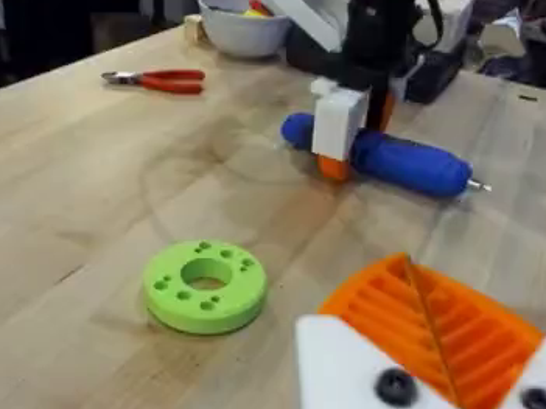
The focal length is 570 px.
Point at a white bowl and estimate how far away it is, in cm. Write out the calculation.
Position in the image: (238, 24)
Edges: (203, 24), (287, 24)
Apparent size = 287 - 203 = 84 px
Actual size ≈ 12.5 cm
Distance from the camera = focal length * actual size / apparent size = 570 * 12.5 / 84 = 84.8 cm
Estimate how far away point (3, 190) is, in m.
0.516
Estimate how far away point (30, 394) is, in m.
0.339
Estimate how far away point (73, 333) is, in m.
0.382
